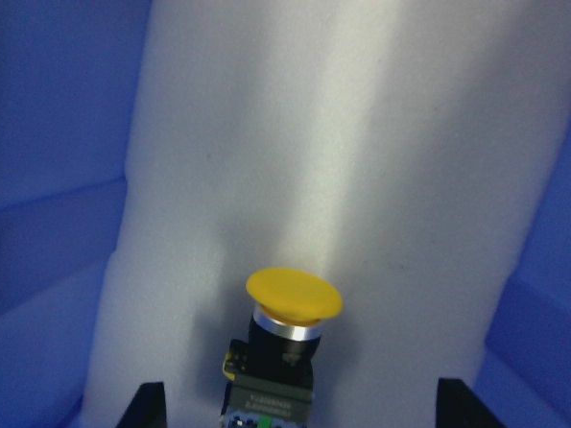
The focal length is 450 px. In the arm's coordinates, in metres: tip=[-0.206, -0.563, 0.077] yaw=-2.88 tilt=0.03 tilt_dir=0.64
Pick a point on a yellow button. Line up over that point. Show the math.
Yellow button: at (298, 297)
Spot straight below the gripper: (296, 362)
Gap right in the image: about 0.002 m
Gap up in the image: about 0.025 m
Image right, in the arm's axes = (cos(yaw), sin(yaw)) = (cos(-2.88), sin(-2.88)) = (-0.966, -0.259)
Image up, in the arm's axes = (-sin(yaw), cos(yaw)) = (0.259, -0.966)
Move = gap right * image right + gap up * image up = 0.002 * (-0.966, -0.259) + 0.025 * (0.259, -0.966) = (0.005, -0.025) m
New position = tip + move = (-0.206, -0.563) + (0.005, -0.025) = (-0.201, -0.588) m
Length of the move = sqrt(0.005^2 + (-0.025)^2) = 0.025 m
Lined up to begin with (within 0.02 m)? 0.025 >= 0.02, so no
